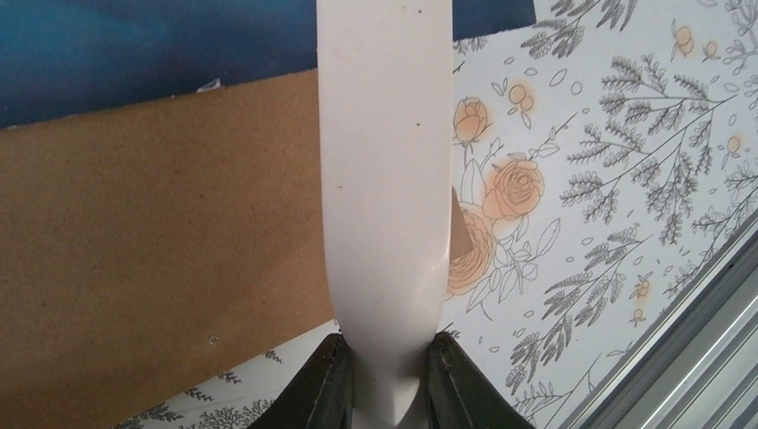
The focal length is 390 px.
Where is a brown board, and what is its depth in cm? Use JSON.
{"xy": [162, 259], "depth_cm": 13.9}
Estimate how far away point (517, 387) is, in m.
0.196
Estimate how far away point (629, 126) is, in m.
0.192
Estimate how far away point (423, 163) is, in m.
0.075
